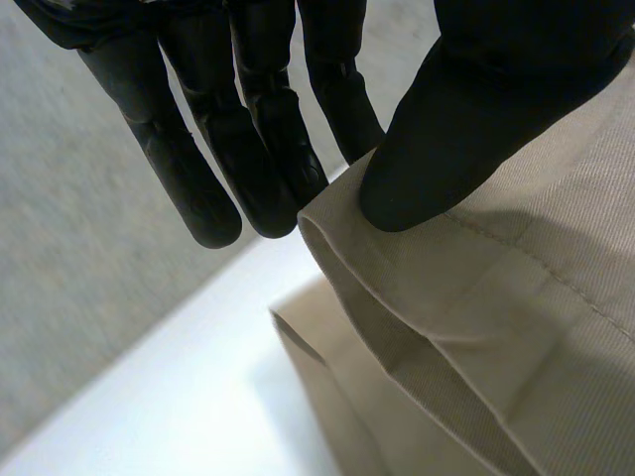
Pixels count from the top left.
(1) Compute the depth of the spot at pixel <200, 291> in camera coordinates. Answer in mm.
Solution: It's about 592 mm away.
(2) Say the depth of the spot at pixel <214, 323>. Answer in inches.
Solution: That's 18.3 in.
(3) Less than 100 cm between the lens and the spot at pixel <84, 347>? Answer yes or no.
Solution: Yes
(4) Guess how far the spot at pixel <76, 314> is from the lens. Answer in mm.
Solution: About 533 mm from the camera.
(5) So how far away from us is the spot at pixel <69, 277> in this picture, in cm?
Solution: The spot at pixel <69, 277> sits about 52.4 cm away.
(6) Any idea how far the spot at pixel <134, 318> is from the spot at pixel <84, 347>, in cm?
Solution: Estimated: 7.3 cm.
